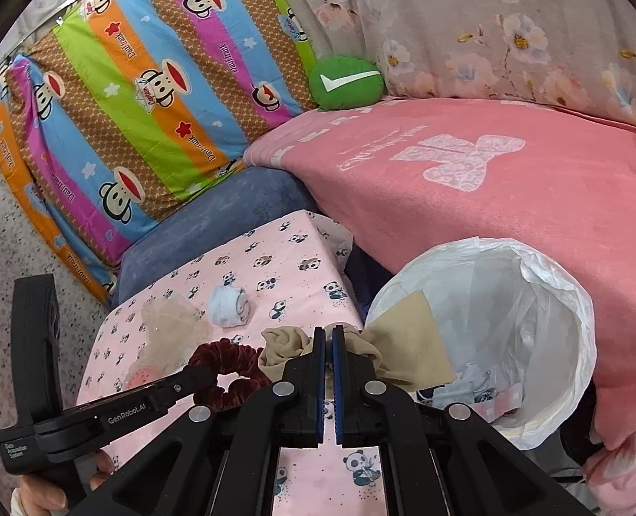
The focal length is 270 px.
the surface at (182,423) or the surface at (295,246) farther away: The surface at (295,246).
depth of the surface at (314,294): 0.37 m.
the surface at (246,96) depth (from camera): 0.98 m.
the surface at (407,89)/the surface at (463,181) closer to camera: The surface at (463,181).
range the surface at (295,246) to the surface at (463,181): 0.31 m.
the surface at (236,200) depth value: 0.84 m.
